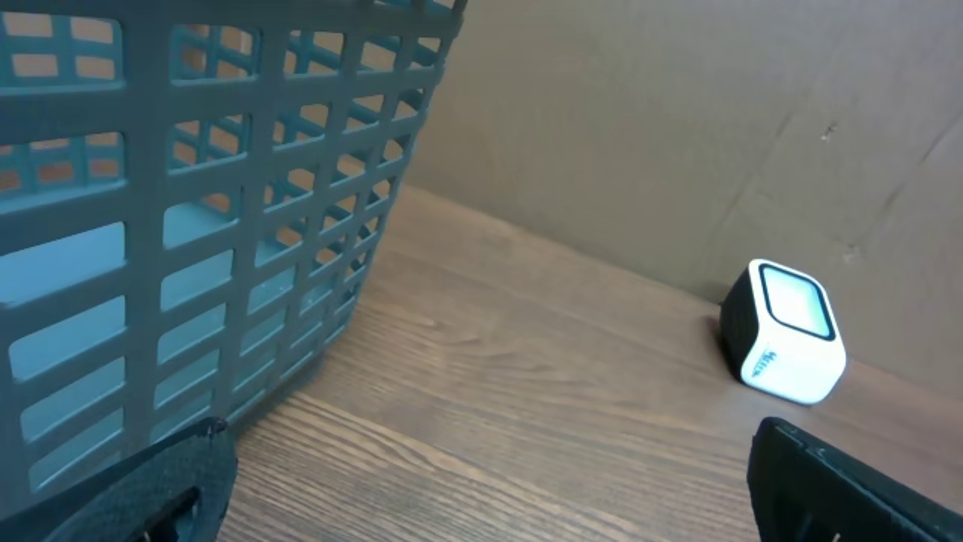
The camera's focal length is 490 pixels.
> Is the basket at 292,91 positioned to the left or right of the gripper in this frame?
left
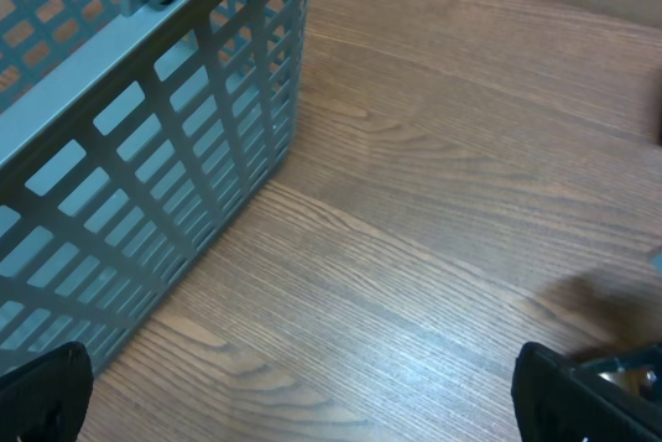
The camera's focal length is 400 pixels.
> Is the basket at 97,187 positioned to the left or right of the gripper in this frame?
left
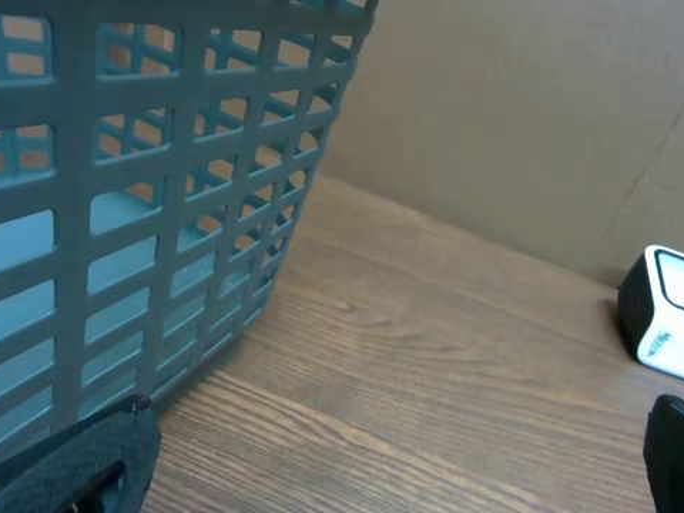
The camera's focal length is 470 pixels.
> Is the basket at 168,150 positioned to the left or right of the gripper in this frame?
left
